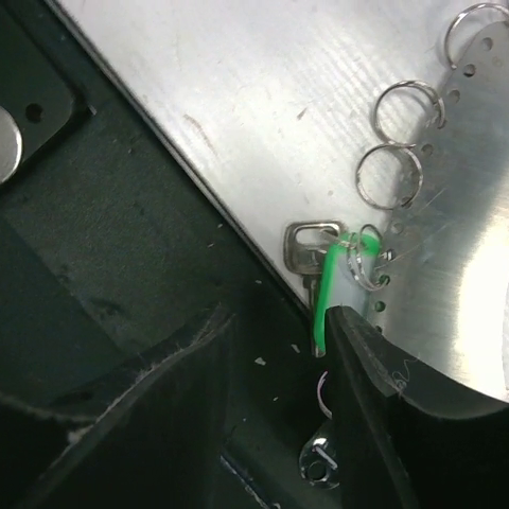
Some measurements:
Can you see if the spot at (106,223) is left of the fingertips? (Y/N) Y.
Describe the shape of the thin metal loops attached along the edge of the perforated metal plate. Round rings
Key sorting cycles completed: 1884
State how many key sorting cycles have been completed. 1884 key sorting cycles have been completed.
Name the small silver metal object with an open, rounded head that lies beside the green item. It is a key.
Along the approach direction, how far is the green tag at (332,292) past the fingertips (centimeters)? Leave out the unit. 1.8
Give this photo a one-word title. Keyring
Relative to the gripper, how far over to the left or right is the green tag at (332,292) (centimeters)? right 2.0
